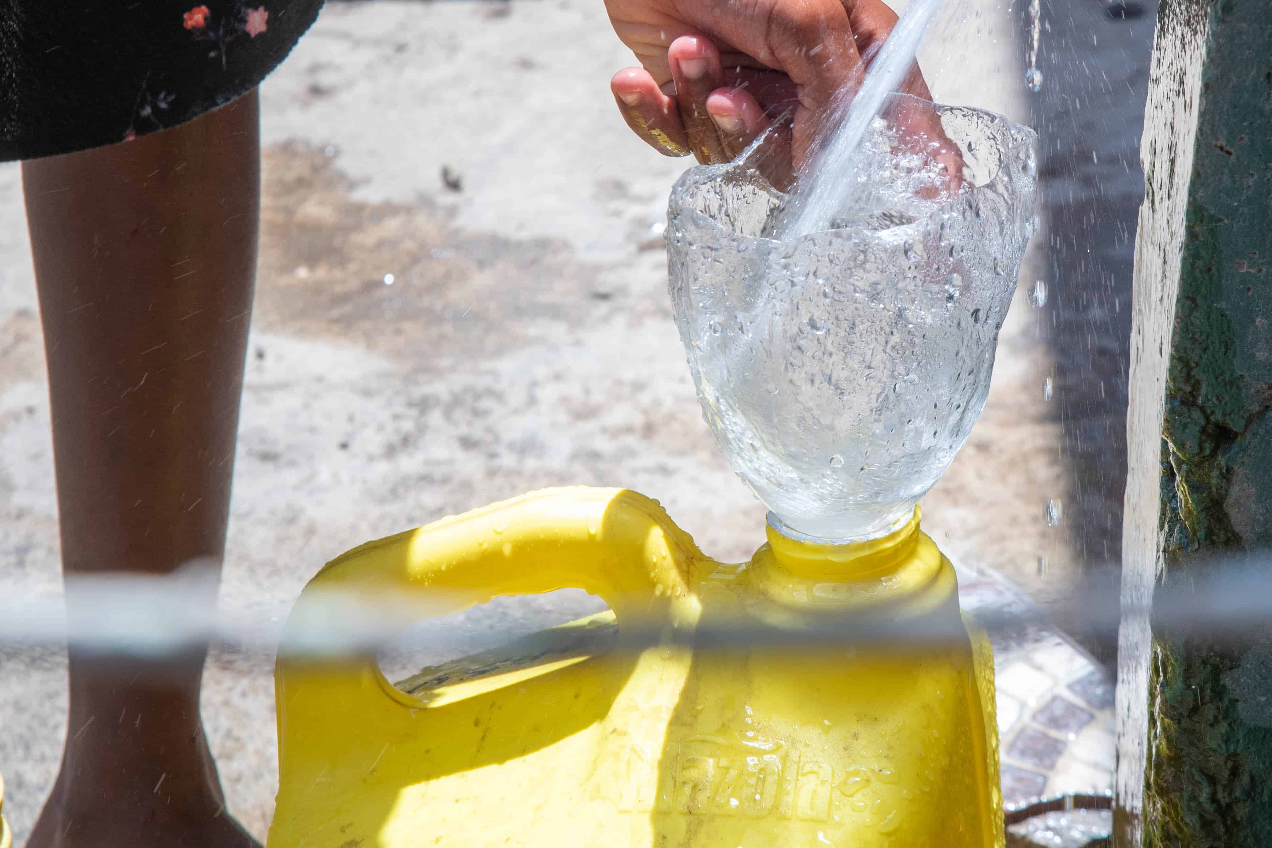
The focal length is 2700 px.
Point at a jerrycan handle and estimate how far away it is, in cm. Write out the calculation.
Position in the image: (532, 556)
Opposite edges: (310, 581), (697, 548)
Span in pixels = √((697 − 310)² + (581 − 548)²) = 388 px
Real span ≈ 14.6 cm
Depth = focal length × real span / span in pixels = 2700 × 14.6 / 388 = 101.6 cm
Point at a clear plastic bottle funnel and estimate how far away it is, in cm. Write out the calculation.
Position in the image: (851, 313)
Opposite edges: (765, 503), (950, 108)
Span in pixels = √((950 − 765)² + (503 − 108)²) = 436 px
Real span ≈ 15.8 cm
Depth = focal length × real span / span in pixels = 2700 × 15.8 / 436 = 97.8 cm
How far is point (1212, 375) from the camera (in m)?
0.913
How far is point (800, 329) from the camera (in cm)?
95.9
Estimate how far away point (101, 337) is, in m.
1.124
